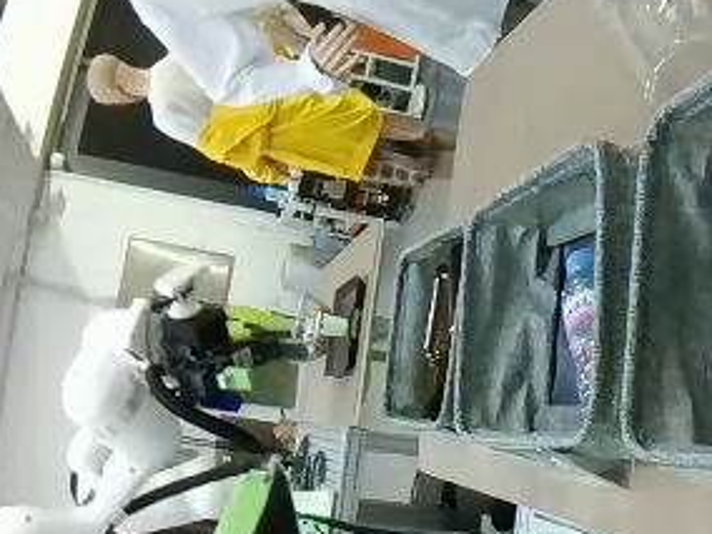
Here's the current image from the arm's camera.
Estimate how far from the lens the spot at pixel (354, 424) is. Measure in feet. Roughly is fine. It's about 8 feet away.
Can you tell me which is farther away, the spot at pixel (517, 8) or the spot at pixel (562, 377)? The spot at pixel (517, 8) is farther.
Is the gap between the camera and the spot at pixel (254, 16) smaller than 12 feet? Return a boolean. True
